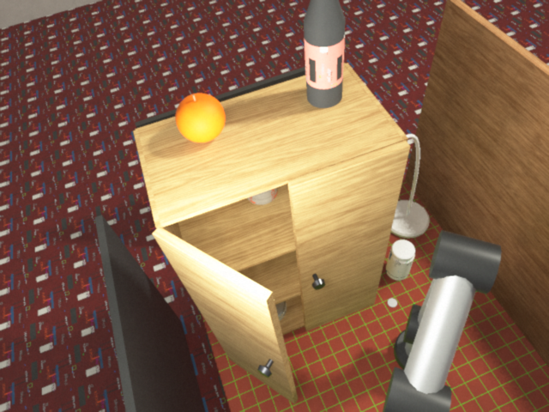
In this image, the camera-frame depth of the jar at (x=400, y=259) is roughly 107.4cm.
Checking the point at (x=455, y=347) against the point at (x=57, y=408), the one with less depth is the point at (x=455, y=347).
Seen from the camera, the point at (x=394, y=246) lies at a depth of 108.9cm.
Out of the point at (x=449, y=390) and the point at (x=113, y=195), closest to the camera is the point at (x=449, y=390).
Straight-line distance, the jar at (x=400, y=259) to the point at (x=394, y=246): 3.6cm.
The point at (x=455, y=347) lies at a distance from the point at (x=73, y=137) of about 254.0cm.
